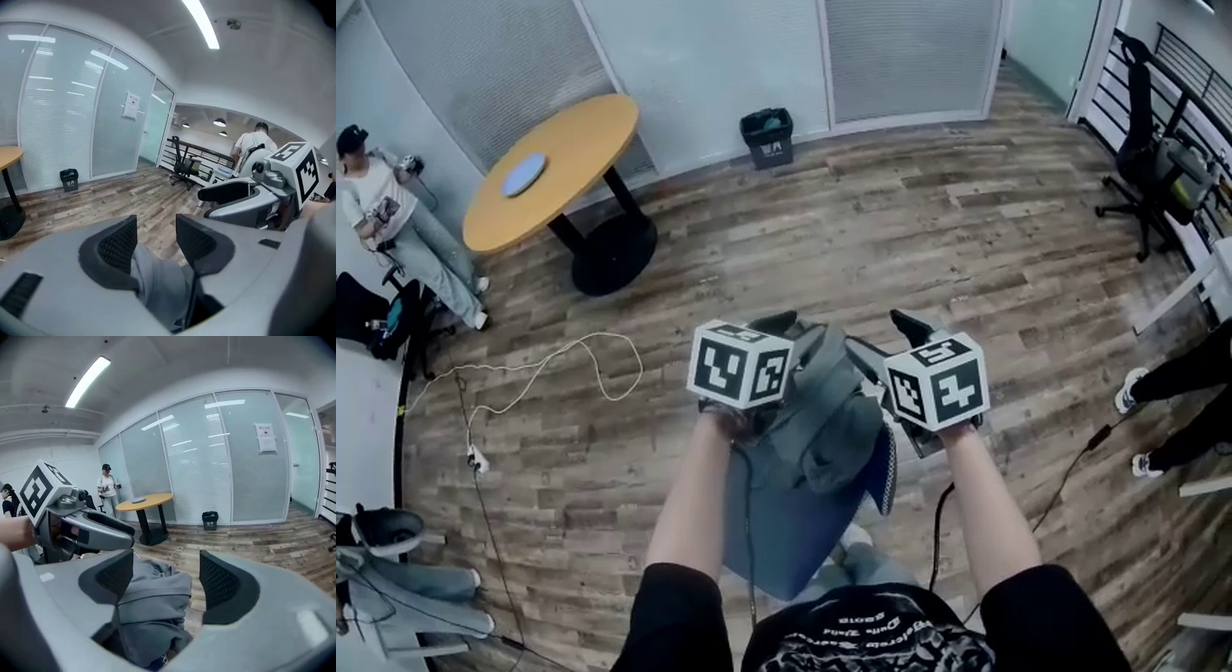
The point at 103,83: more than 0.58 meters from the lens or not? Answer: Yes.
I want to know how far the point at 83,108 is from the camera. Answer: Roughly 0.98 meters from the viewpoint.
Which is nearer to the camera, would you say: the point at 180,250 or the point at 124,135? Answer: The point at 180,250 is closer.
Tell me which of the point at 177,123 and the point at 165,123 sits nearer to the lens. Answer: The point at 165,123 is nearer.
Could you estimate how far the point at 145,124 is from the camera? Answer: About 2.24 meters.
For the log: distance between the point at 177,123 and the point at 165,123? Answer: ~2.71 meters
